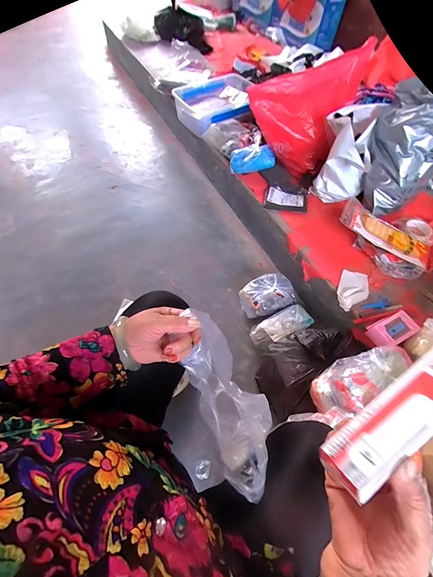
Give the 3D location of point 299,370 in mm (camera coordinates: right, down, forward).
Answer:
(216, 215, 707)

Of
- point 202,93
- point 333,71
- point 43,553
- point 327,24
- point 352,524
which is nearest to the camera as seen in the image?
point 43,553

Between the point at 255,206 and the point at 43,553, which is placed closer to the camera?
the point at 43,553

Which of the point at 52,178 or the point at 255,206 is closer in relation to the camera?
the point at 255,206

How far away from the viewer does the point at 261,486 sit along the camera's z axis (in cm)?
31.1

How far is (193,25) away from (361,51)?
1253mm

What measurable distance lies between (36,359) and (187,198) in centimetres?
109.1

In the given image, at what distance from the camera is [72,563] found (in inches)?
6.23

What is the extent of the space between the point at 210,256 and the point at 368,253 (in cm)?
54.7

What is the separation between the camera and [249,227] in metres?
1.112

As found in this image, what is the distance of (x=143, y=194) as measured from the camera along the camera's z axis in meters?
1.283

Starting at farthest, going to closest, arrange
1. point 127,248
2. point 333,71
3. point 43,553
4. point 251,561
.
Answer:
point 127,248, point 333,71, point 251,561, point 43,553

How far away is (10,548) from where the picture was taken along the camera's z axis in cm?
14.6

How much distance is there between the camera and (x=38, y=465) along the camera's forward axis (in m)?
0.199

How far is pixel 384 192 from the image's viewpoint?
875 millimetres

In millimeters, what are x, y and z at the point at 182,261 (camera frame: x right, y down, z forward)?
(-136, -108, 1067)

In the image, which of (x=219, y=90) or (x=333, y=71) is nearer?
(x=333, y=71)

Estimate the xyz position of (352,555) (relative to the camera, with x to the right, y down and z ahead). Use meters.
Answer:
(0.114, 0.224, 0.226)

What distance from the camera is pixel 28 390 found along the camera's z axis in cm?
31.2

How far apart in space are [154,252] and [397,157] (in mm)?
878

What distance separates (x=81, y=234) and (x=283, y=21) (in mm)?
1831

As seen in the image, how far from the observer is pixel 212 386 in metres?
0.513

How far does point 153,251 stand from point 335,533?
99.6 cm
